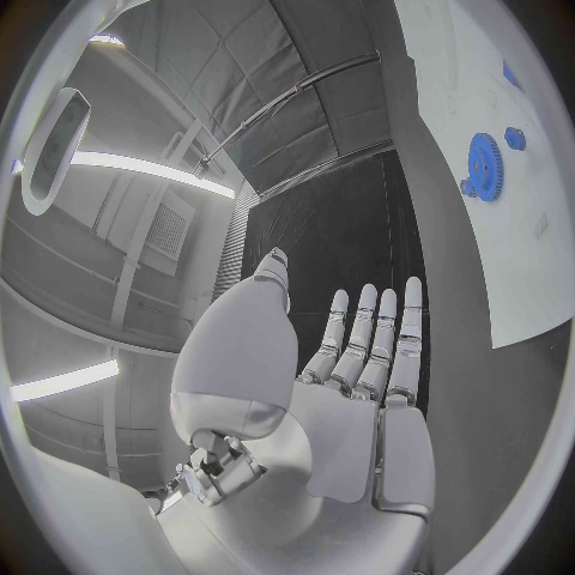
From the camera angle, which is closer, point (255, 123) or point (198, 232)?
point (255, 123)

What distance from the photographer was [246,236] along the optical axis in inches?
52.54

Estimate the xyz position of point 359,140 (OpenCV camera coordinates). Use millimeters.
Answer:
(481, -810, 890)

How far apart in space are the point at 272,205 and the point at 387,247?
888mm

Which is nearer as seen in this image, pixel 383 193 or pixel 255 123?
pixel 383 193

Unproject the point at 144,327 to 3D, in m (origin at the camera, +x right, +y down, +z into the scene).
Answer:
(-1.601, 0.351, 1.351)

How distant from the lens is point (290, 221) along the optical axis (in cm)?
107.1

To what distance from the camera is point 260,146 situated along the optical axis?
1095 millimetres

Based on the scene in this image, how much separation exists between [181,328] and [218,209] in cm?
132.7

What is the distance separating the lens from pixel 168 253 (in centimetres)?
161.1

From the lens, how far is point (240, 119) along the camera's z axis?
2.962 ft

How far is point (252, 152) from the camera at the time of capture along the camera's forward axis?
1.15m

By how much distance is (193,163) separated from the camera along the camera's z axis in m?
1.87

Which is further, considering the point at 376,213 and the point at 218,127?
the point at 218,127

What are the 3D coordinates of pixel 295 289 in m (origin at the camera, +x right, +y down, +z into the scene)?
(0.030, 0.006, 0.925)

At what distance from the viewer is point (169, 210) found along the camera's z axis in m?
1.60

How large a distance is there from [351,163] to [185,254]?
6.467 feet

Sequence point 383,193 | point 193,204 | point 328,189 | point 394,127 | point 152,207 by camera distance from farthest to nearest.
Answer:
point 193,204
point 152,207
point 328,189
point 383,193
point 394,127

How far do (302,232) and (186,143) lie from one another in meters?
2.13

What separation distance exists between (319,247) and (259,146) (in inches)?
33.18

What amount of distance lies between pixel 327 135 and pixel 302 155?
0.771 feet

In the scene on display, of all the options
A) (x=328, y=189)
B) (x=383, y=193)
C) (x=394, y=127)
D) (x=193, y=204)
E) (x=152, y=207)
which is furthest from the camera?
(x=193, y=204)

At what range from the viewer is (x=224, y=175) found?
79.24 inches
